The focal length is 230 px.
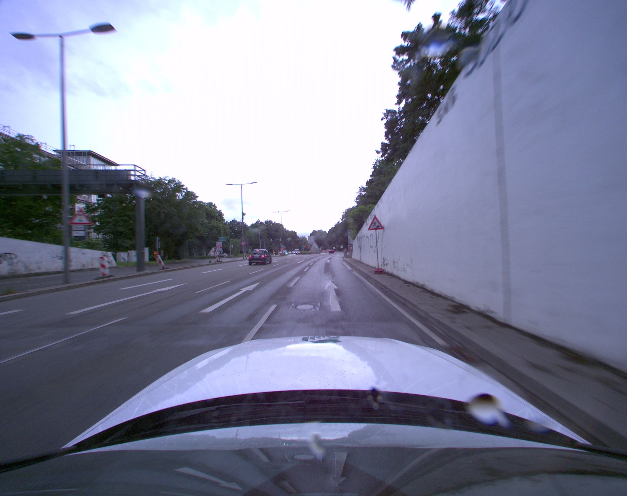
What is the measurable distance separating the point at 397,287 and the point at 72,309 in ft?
30.3

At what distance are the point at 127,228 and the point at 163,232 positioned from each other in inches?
569

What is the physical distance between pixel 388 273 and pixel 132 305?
9.89 meters

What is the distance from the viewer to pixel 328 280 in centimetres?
1097

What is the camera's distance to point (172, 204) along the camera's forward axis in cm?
4099

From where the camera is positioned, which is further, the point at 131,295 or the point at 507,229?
the point at 131,295

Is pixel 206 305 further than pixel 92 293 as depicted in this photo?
No

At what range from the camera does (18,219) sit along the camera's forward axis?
21.0 m

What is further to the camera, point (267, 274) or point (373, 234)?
point (373, 234)

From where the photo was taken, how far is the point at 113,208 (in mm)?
34796

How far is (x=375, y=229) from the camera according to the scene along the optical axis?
1227 centimetres

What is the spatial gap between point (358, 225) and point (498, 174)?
1699 centimetres

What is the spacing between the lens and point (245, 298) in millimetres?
7157

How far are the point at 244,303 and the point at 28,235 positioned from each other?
28.2 metres

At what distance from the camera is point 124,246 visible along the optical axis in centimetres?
3310

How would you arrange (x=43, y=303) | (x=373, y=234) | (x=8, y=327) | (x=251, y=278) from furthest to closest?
(x=373, y=234)
(x=251, y=278)
(x=43, y=303)
(x=8, y=327)

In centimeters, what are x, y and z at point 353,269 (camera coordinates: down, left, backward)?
(153, -240, -1576)

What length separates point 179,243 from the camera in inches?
1784

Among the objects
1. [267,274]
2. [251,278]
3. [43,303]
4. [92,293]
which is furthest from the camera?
[267,274]

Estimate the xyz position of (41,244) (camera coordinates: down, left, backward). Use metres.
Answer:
(-0.14, 24.03, -20.40)

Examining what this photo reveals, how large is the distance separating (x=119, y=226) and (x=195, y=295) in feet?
117

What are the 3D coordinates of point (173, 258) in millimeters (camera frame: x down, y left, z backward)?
(2292, 27749, -45211)

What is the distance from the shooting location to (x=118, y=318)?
210 inches
